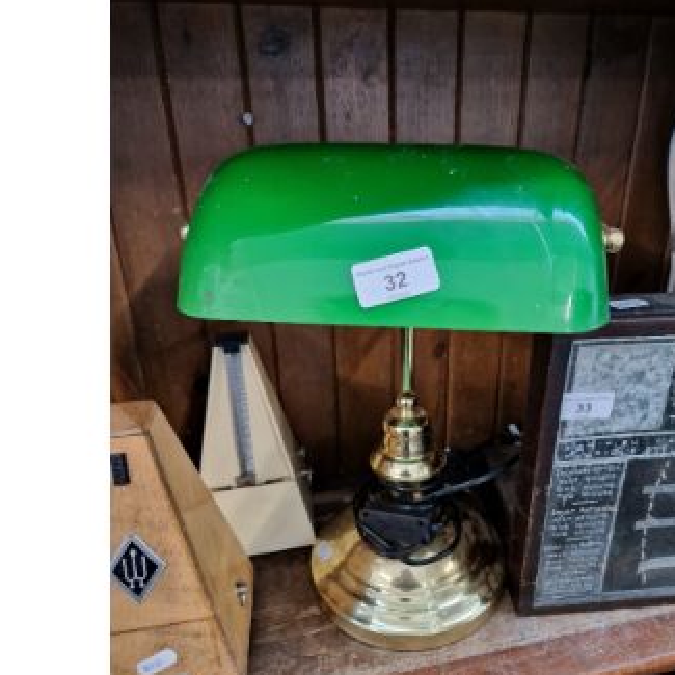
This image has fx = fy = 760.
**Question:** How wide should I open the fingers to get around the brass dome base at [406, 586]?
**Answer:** roughly 13.1 cm

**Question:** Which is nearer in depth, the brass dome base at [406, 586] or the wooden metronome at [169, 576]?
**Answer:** The wooden metronome, by the look of it.

